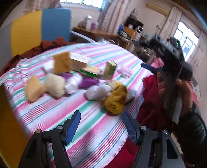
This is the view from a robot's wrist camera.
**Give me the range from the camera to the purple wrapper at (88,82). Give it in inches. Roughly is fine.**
It's 9in away.

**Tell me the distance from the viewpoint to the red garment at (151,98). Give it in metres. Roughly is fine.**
About 0.20m from the camera.

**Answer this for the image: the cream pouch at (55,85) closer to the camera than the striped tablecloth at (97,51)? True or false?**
true

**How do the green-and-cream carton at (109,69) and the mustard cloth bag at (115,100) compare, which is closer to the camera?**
The nearer one is the mustard cloth bag.

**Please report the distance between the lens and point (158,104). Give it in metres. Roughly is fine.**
0.16m or so.

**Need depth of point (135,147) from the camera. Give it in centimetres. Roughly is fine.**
15cm.

